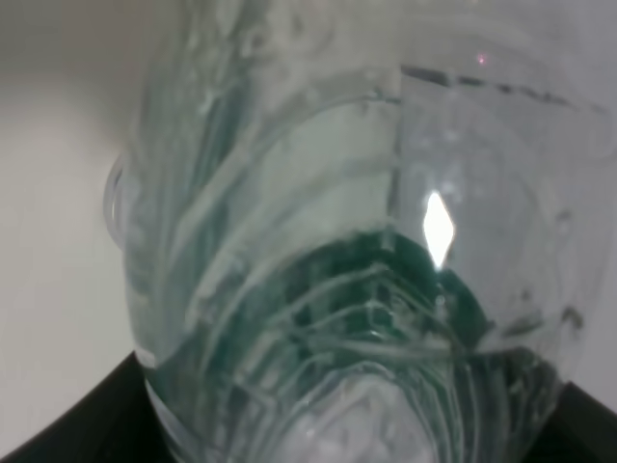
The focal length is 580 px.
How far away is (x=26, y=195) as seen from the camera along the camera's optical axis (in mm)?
177

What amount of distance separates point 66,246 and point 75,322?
32 millimetres

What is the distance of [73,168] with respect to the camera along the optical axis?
18.9 cm

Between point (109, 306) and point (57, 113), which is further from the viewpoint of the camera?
point (109, 306)

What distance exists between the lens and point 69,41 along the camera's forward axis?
6.78 inches

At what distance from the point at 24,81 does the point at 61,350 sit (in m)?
0.098

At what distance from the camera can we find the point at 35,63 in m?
0.164

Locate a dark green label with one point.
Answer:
(339, 245)

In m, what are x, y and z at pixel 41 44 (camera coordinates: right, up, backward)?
(-0.074, 0.053, -0.164)

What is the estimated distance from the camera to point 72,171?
0.189m

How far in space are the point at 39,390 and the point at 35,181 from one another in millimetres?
78

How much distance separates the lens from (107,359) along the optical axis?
236 mm

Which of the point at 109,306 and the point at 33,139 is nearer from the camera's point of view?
the point at 33,139

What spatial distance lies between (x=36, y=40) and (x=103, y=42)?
0.025 meters

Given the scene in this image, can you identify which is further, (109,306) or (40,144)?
(109,306)

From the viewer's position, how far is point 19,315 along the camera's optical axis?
0.190 m

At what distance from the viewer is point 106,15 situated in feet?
0.593

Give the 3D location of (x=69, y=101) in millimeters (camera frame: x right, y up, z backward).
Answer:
(-72, 41, -180)
